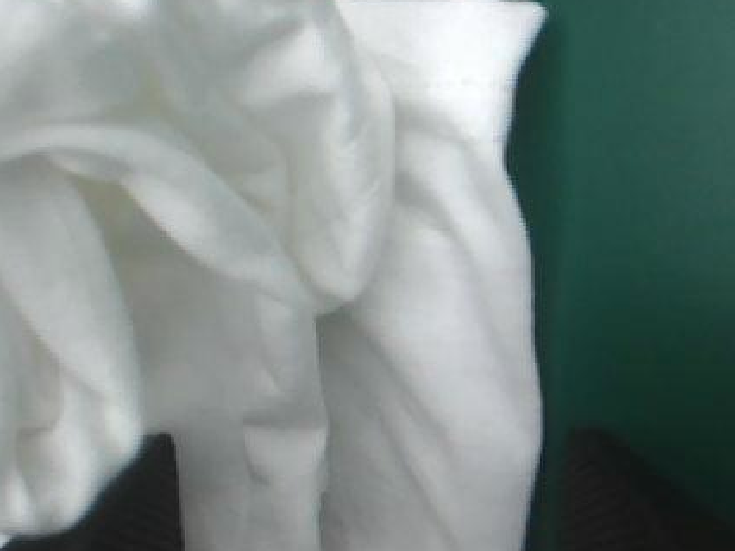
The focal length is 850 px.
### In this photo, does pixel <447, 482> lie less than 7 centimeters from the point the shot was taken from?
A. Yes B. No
B. No

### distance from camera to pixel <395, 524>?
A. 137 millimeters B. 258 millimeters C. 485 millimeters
A. 137 millimeters

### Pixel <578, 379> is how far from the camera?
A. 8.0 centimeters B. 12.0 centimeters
B. 12.0 centimeters

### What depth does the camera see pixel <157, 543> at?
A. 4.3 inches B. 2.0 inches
A. 4.3 inches

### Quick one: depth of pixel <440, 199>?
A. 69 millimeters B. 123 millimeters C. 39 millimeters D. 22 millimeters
B. 123 millimeters

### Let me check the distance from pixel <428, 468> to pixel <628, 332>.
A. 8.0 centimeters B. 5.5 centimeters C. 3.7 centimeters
C. 3.7 centimeters

